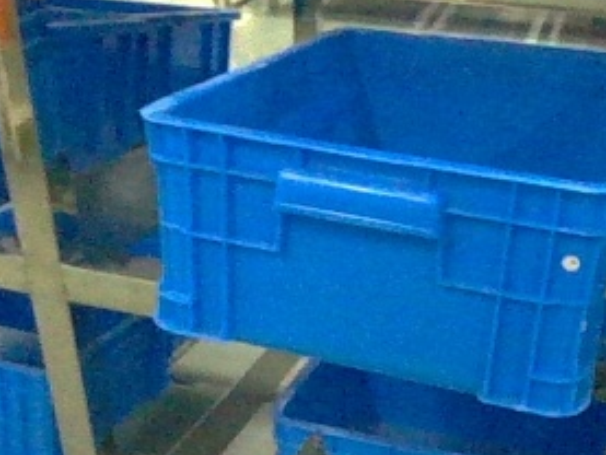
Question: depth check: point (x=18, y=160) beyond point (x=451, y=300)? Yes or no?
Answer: yes

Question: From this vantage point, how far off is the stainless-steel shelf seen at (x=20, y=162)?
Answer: 759 mm

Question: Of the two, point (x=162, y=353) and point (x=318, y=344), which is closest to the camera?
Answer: point (x=318, y=344)

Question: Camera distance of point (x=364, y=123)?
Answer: 995 mm

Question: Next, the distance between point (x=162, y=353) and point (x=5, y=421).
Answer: 284 mm

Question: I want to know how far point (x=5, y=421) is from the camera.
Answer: 1120 mm

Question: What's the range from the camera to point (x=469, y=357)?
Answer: 578 mm

